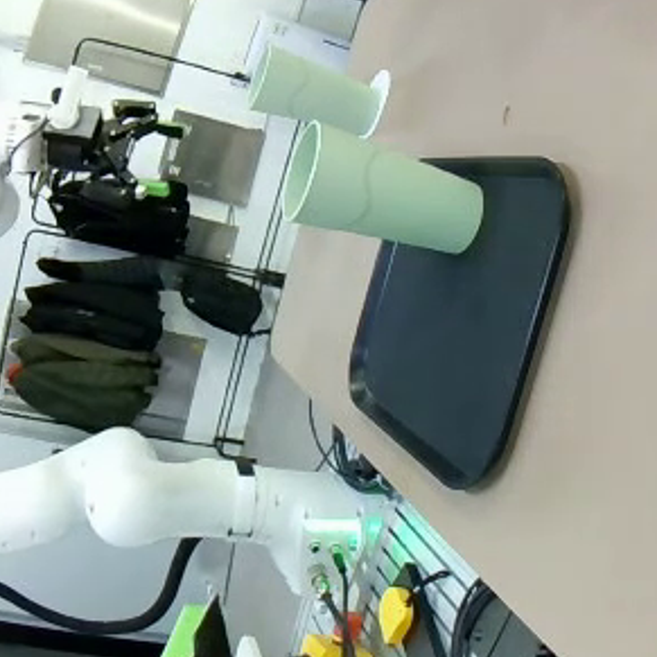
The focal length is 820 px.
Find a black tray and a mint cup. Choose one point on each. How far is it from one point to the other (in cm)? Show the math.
Black tray: pixel (452, 323), depth ≈ 71.2 cm
Mint cup: pixel (351, 184), depth ≈ 63.0 cm
Offset in the image plane ≈ 13.3 cm
Depth offset = 71.2 − 63.0 = 8.2 cm
Straight-line distance = √(offset in the image plane² + depth offset²) = √(13.3² + 8.2²) = 15.6 cm
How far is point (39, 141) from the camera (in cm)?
87.1
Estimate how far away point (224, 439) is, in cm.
472.6
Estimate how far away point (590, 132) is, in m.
0.57
